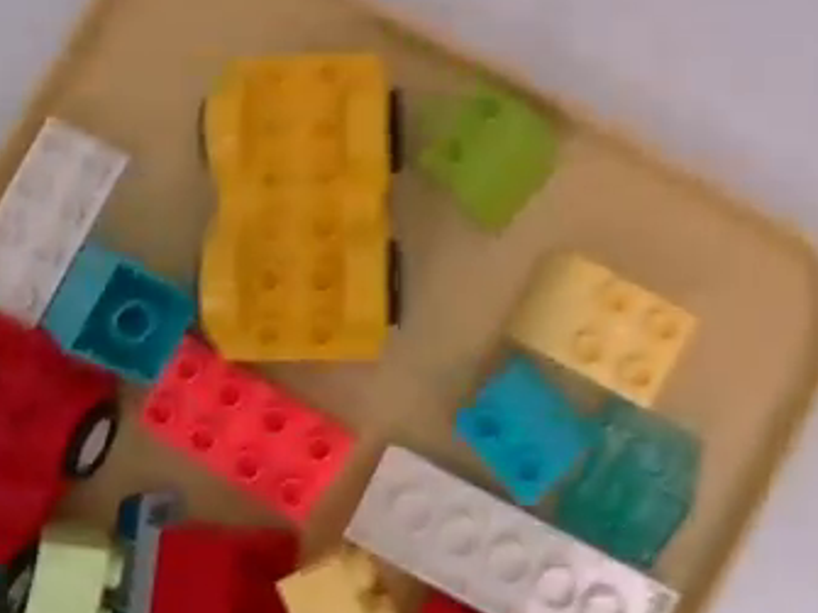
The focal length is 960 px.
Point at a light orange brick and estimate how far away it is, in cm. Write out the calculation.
Pixel: (606, 328)
Opposite edges: (531, 290), (674, 363)
Size in the image = √((674 − 531)² + (363 − 290)²) = 161 px
Real size ≈ 5.0 cm
Depth = focal length × real size / size in the image = 960 × 5.0 / 161 = 29.8 cm
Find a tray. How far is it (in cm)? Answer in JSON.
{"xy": [782, 306], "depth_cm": 31.0}
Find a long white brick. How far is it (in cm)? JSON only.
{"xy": [513, 562], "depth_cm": 29.1}
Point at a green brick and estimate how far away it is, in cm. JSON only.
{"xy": [489, 150], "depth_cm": 29.7}
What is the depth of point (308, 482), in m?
0.30
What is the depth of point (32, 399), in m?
0.29
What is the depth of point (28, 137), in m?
0.34
